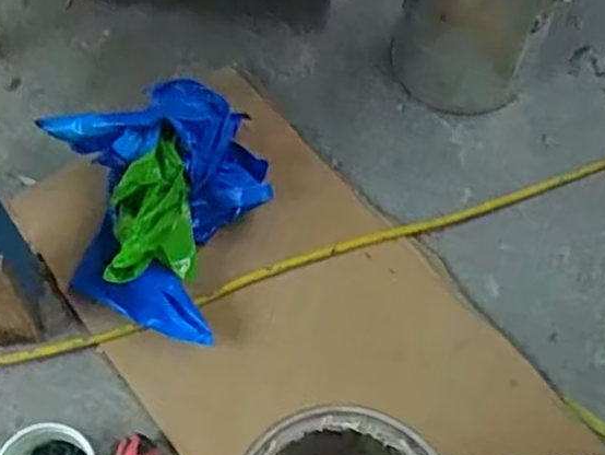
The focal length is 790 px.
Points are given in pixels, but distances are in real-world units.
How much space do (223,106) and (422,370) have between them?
0.342 meters

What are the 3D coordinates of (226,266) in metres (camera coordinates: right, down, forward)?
(-0.079, 0.040, 0.815)

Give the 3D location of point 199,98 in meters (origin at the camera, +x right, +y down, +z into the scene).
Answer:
(-0.112, -0.139, 0.855)

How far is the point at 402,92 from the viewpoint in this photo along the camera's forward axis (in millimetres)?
972

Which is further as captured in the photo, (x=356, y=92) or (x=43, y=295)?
(x=356, y=92)

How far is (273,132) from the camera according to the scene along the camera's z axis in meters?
0.906

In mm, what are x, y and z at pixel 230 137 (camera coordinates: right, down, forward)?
(-76, -96, 839)

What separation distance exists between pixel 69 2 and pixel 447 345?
64.2 centimetres

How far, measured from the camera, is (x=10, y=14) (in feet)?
3.300

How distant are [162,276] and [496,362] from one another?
344 millimetres

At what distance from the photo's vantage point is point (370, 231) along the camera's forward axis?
2.811 feet

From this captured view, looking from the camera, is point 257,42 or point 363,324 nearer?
point 363,324

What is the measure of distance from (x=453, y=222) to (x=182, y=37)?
418 mm

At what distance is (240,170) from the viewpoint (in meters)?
0.840

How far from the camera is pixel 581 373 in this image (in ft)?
2.646

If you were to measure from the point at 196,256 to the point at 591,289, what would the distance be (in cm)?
41.7

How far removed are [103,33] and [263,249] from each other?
0.385 metres

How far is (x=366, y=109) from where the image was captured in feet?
3.129

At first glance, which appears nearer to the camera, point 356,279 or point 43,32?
point 356,279

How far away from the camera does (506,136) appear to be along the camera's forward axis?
0.939m

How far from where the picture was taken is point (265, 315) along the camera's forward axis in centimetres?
80.3
